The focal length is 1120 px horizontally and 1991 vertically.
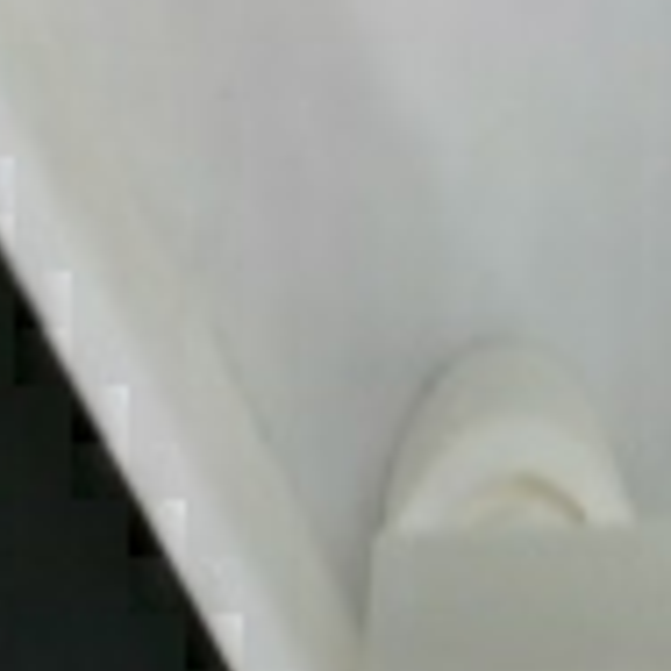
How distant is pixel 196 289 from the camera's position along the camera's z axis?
15.4cm

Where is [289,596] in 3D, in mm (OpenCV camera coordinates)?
(-6, 18, 136)

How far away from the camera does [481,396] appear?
13.8 centimetres

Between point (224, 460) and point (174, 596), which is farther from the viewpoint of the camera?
point (174, 596)

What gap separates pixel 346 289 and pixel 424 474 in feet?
0.083

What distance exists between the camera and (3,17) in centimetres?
14.0

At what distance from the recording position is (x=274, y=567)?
0.137 m

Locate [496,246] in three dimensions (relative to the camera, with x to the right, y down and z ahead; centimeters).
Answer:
(2.1, -0.7, 15.0)

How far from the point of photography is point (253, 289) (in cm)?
15.4

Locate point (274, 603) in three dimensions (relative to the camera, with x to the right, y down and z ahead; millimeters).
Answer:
(-7, 17, 132)

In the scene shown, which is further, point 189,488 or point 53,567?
point 53,567

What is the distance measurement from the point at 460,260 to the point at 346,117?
1.8cm

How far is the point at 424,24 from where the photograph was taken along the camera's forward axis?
148 mm

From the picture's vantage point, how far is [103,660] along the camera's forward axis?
16.4 centimetres

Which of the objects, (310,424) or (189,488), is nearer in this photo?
(189,488)

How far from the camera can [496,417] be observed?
0.427 feet

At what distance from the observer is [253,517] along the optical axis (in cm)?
13.9

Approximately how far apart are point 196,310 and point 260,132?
16mm

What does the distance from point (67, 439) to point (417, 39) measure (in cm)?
5.7
